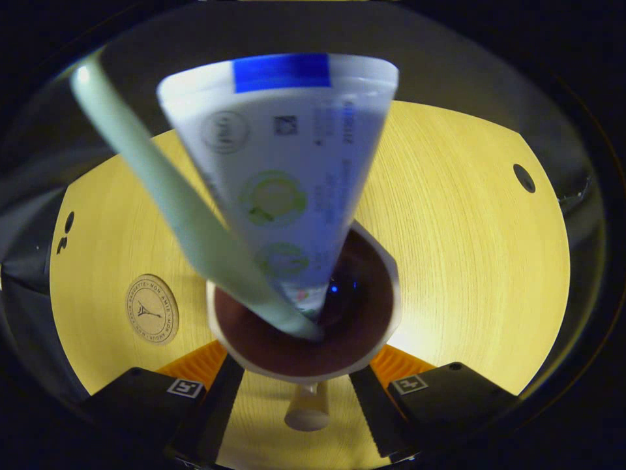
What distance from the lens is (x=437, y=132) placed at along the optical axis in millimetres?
201

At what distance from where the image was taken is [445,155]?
191 mm

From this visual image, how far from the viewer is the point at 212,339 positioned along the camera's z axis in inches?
6.03

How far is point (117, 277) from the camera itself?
17.0cm

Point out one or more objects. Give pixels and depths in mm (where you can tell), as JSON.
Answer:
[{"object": "cup", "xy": [307, 359]}, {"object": "toothpaste", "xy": [283, 163]}, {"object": "round coaster", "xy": [152, 309], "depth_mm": 159}, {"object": "pale green toothbrush", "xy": [178, 215]}, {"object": "yellow desktop", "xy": [459, 261], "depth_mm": 161}]

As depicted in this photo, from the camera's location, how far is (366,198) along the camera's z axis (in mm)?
181

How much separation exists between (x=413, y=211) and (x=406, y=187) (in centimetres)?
2.7

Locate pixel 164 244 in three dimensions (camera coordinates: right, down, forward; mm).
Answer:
(-154, 10, 178)

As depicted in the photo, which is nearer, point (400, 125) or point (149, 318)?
point (149, 318)

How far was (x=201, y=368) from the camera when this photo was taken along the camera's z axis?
7.4 centimetres

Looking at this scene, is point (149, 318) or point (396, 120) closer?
point (149, 318)

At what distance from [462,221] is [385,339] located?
0.552ft

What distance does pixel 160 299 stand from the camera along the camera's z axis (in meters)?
0.162

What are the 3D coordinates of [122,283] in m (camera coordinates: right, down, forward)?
(-0.227, 0.066, 0.167)

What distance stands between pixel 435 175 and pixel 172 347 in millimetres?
341

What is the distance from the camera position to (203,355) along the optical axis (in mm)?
88

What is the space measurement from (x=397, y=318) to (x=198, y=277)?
17.0 centimetres

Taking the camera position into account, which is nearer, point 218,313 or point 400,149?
point 218,313
